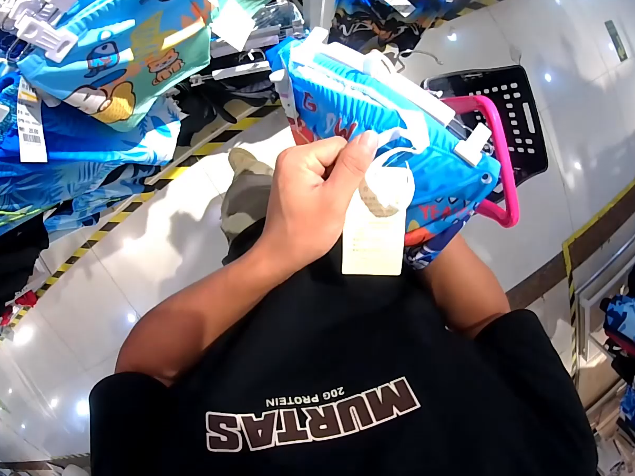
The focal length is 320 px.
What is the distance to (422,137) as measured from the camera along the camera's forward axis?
26.1 cm

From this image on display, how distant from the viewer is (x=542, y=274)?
1753mm

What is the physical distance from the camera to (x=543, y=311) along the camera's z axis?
1.903 m

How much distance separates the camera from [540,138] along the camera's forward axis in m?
0.921

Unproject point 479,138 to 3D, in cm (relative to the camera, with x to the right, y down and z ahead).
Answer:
(15.4, -9.5, 26.8)

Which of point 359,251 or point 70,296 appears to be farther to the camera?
point 70,296

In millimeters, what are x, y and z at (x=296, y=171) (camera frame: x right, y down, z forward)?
(-15, -48, 227)

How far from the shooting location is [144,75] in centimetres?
29.2

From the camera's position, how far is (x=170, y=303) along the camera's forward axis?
11.29 inches

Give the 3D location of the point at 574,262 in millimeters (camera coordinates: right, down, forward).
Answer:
(1957, 170, 1862)

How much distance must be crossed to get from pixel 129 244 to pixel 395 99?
5.731 ft

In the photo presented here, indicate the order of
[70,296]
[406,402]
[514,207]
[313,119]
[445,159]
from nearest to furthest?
[406,402], [445,159], [313,119], [514,207], [70,296]

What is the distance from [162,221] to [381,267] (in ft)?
5.059

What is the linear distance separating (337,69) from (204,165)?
1.291m

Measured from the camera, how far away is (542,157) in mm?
945

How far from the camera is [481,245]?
1858mm

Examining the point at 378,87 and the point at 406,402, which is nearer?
the point at 406,402

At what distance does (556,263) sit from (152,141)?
2338mm

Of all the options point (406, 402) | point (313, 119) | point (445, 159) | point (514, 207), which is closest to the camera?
point (406, 402)

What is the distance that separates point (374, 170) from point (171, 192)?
4.852 ft

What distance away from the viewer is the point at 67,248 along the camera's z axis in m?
1.622

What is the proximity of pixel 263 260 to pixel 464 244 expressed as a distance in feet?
0.797
